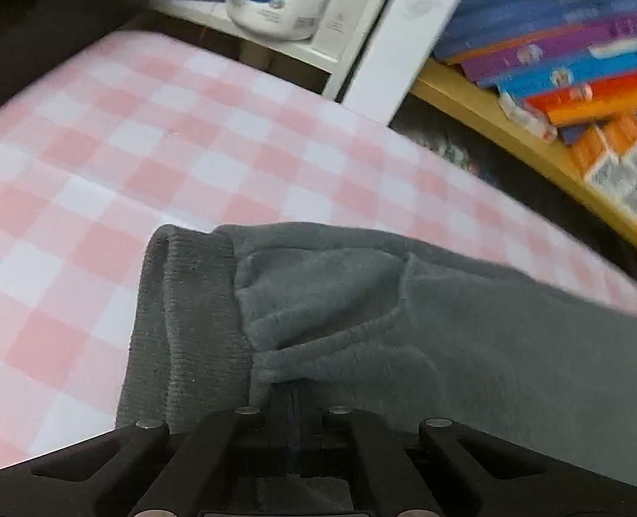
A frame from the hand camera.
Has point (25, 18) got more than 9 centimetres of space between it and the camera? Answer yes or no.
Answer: yes
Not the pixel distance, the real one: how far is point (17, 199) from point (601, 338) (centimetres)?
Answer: Somewhere around 35.2 centimetres.
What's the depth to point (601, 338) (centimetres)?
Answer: 25.8 centimetres or so.
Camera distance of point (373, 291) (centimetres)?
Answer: Looks like 19.5 centimetres.
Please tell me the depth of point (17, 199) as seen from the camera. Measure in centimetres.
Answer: 17.4 centimetres.
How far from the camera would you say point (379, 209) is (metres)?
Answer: Depth: 0.267 metres.
